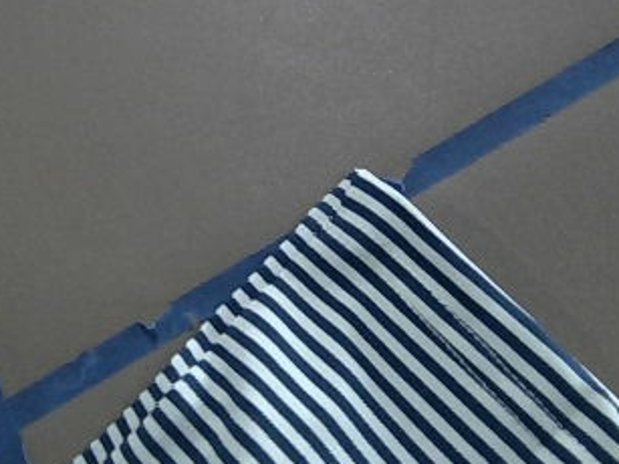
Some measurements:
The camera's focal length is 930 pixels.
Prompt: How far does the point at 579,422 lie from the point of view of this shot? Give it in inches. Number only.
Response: 9.2

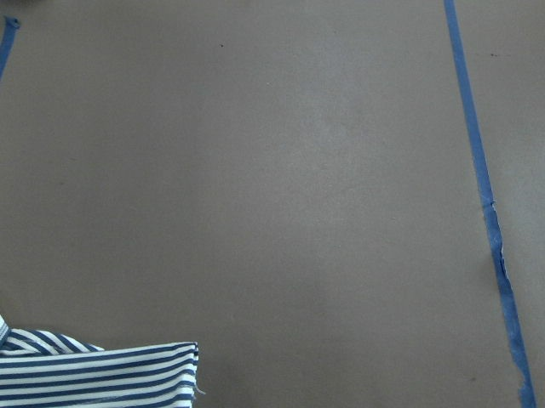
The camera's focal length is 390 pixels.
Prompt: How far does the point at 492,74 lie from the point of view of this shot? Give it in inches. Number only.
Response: 14.0

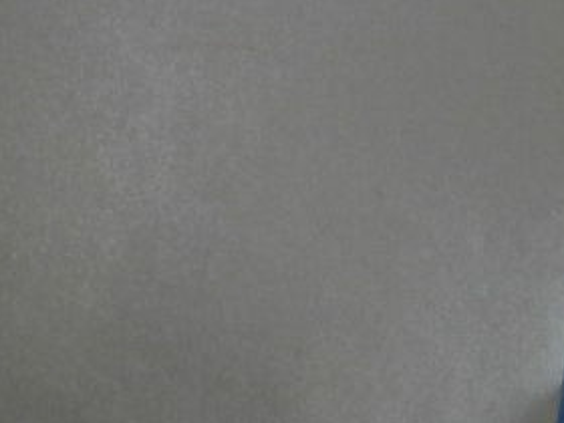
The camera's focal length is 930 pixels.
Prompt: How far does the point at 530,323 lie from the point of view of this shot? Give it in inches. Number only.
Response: 10.7

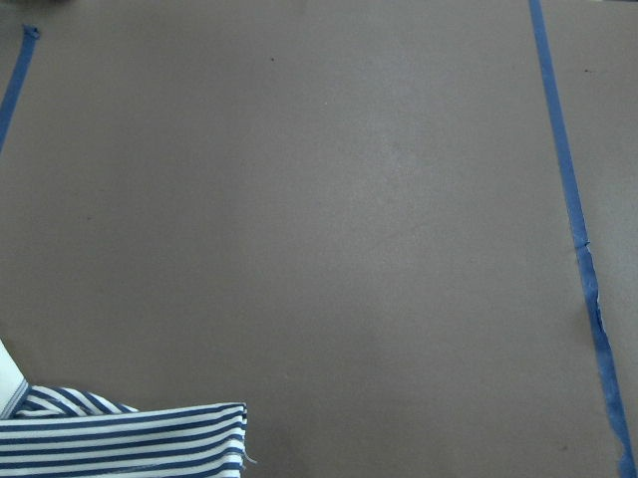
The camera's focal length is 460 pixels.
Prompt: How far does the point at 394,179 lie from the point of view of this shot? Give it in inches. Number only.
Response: 12.7

